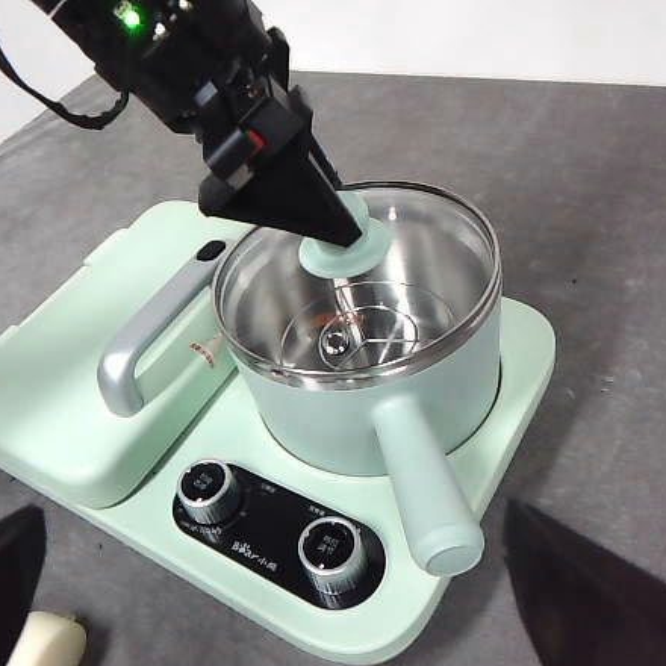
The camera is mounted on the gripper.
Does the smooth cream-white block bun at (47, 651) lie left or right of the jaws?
left
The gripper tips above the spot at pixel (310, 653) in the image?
yes
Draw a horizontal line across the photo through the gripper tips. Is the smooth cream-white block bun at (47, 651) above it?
no
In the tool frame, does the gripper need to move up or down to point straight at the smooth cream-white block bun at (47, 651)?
down
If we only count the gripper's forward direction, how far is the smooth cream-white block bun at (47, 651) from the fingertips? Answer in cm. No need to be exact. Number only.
20
